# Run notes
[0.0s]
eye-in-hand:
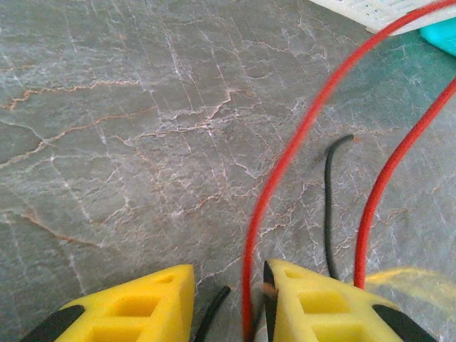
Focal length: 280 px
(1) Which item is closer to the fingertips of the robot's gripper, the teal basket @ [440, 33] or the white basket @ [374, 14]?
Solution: white basket
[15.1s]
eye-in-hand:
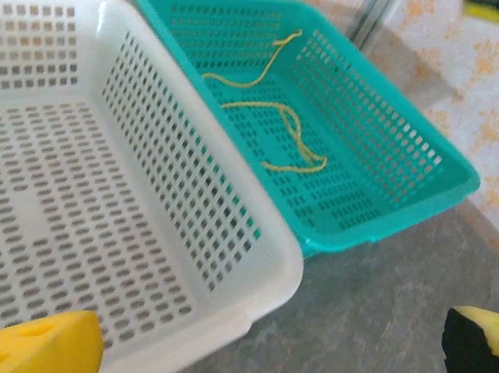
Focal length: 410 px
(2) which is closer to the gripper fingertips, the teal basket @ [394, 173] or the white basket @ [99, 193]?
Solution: white basket
